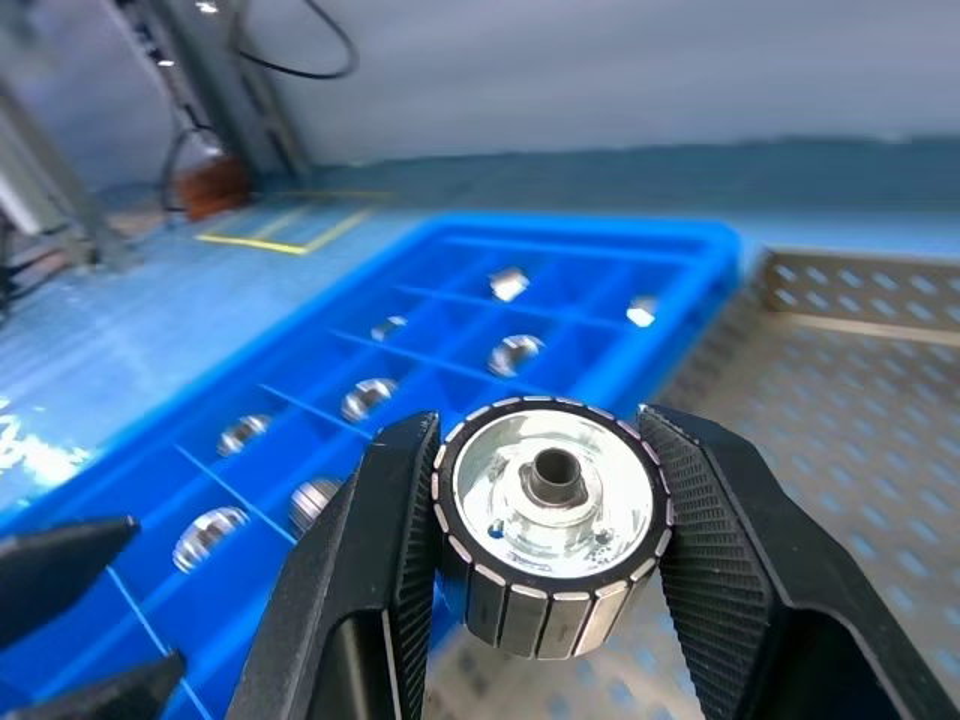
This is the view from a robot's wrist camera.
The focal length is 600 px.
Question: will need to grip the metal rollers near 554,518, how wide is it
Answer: 1.2 inches

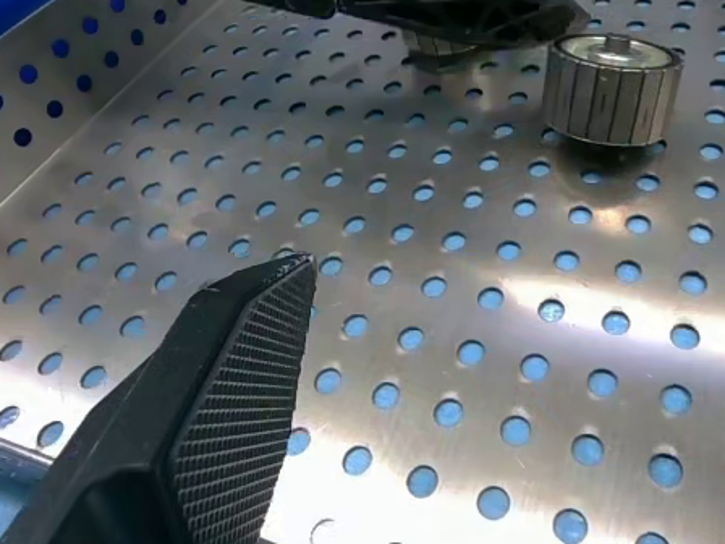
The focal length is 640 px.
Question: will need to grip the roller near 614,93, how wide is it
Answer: 1.5 inches

